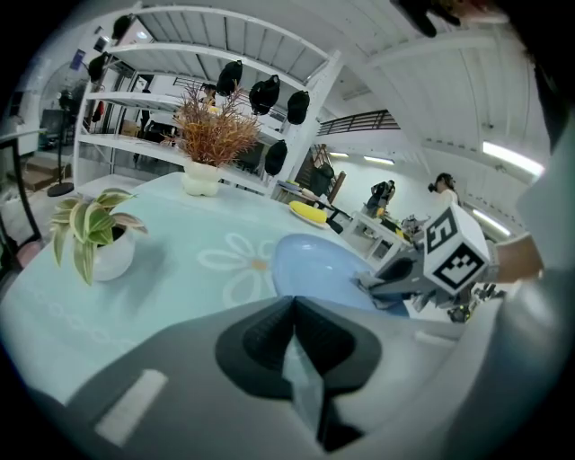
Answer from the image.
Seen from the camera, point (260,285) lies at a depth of 0.162 m.
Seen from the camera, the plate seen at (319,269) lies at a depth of 0.245 m.
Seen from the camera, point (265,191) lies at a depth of 1.044 m.
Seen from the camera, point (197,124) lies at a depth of 0.200 m.
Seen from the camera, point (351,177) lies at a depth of 4.524 m.
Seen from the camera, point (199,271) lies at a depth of 0.134 m.
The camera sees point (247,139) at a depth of 0.284 m.
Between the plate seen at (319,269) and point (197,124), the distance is 0.379 m.
